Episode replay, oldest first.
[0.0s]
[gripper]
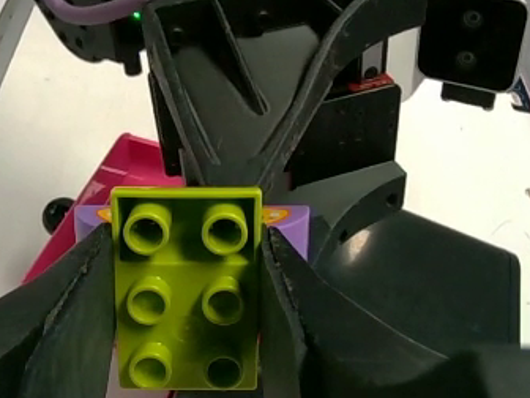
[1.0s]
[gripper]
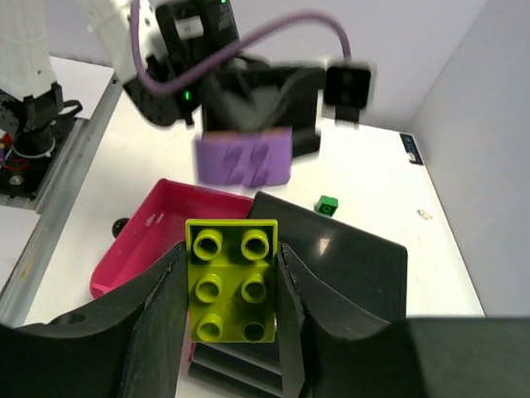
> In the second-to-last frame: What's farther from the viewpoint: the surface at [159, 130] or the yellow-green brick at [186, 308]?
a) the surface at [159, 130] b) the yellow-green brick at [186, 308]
a
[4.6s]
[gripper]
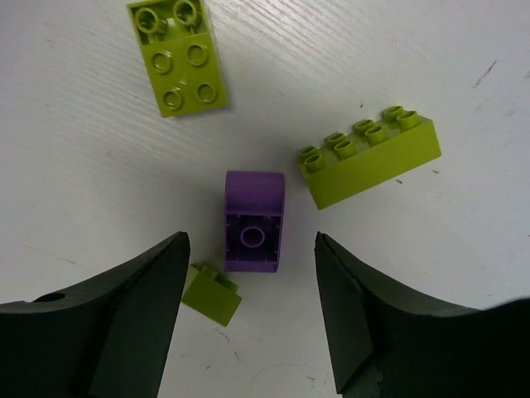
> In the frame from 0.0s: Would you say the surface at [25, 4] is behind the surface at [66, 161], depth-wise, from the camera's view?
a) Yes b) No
a
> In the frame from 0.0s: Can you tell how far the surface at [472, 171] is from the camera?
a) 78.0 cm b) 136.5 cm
a
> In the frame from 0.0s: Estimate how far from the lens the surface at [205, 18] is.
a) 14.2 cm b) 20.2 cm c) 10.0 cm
b
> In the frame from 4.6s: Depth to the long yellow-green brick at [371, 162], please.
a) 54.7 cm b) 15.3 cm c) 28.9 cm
b
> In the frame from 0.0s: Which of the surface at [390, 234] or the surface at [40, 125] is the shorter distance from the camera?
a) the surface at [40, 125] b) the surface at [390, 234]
b
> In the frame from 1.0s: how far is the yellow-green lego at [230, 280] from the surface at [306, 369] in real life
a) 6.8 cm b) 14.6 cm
a
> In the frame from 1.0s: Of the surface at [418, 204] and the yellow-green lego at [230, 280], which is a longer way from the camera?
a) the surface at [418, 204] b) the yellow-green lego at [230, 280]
a
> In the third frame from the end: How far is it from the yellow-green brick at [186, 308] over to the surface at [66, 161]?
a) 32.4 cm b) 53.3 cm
b
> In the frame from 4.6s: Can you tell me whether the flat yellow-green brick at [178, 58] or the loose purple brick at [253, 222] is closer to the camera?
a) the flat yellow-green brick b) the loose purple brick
a
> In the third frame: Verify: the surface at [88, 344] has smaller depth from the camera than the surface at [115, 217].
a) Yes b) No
a
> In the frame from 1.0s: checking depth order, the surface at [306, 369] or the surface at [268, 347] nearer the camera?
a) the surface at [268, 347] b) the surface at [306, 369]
b
